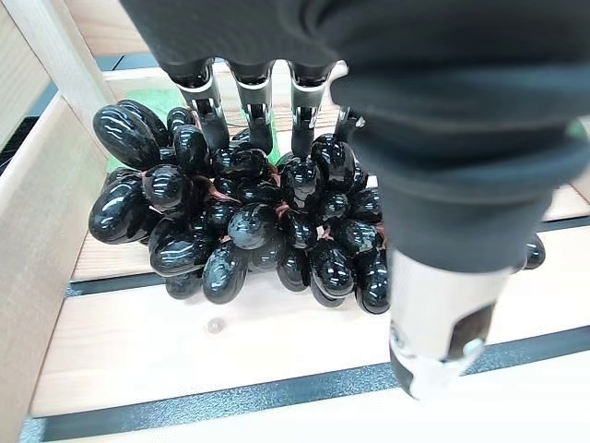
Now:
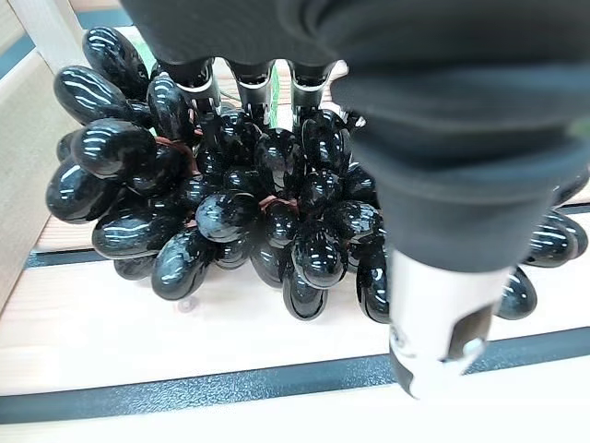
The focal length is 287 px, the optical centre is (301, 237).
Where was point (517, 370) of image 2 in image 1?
[498, 372]
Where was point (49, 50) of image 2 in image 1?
[72, 94]
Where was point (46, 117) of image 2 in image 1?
[73, 157]
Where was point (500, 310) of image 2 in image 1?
hidden
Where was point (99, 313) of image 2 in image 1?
[138, 336]
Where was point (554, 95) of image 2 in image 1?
on the gripper
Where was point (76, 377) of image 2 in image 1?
[125, 393]
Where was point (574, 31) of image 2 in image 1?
on the gripper
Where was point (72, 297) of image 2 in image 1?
[112, 323]
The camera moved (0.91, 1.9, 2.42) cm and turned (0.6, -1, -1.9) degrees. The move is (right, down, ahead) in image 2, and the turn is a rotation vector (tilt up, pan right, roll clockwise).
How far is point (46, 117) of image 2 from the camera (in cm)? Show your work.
In image 1: (73, 157)
Lens distortion: small
Without the rotation = (73, 157) rotated by (-0.6, 1, 1.9) degrees = (84, 154)
Shift in x = 84 - 46 = 38 px
Pixels from centre = 84 - 301 = -217 px
Depth = (focal length * move right - pixels from centre * move ahead) / shift = (287 * 0.91 - (-217) * 2.42) / 38 = (261.17 - (-525.14)) / 38 = 786.31 / 38 = 20.7 cm
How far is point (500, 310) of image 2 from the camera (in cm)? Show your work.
In image 1: hidden, so can't triangulate
Estimated depth ~ 11.2 cm
